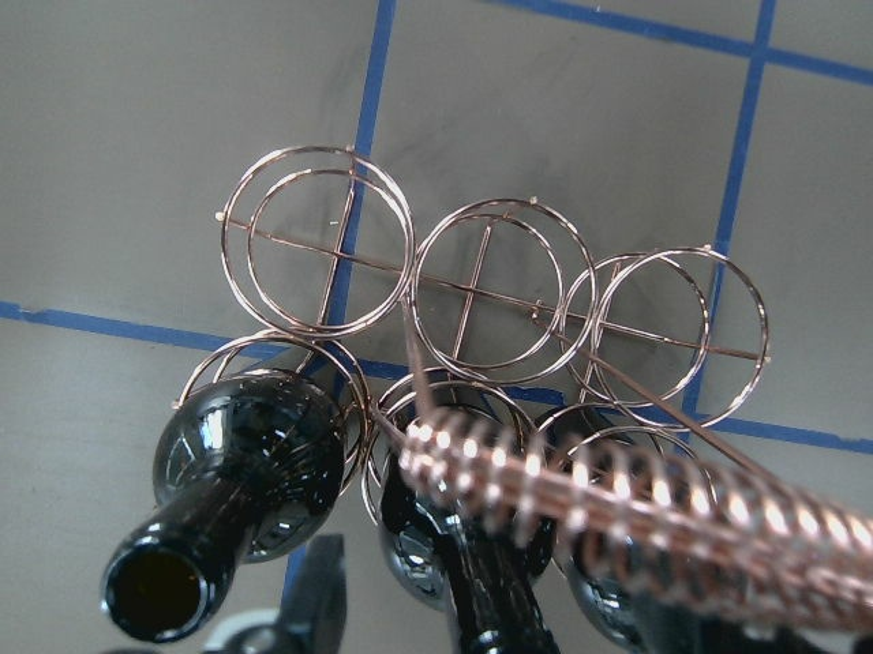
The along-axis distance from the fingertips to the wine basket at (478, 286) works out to 24.4 centimetres.
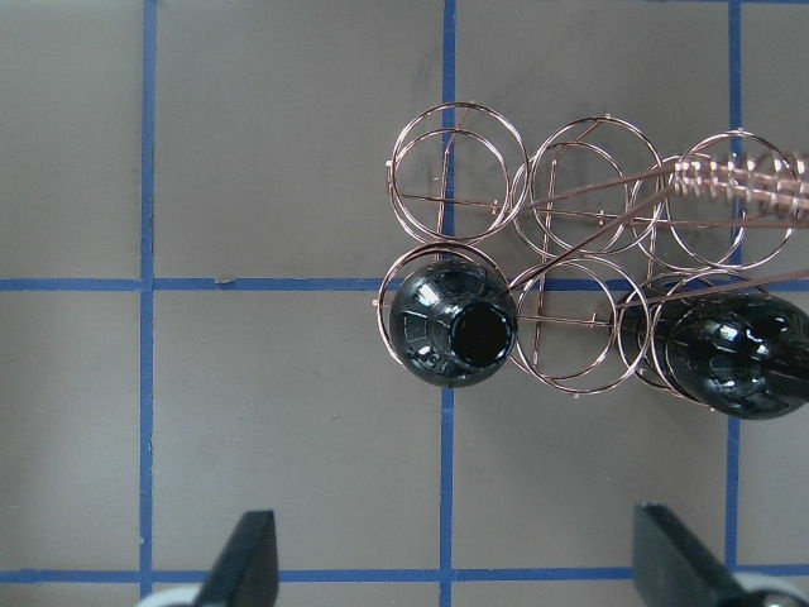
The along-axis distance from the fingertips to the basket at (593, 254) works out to 29.9 centimetres.
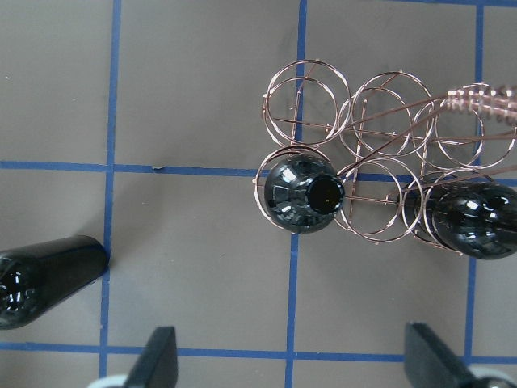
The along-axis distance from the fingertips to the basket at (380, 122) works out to 33.9 centimetres.
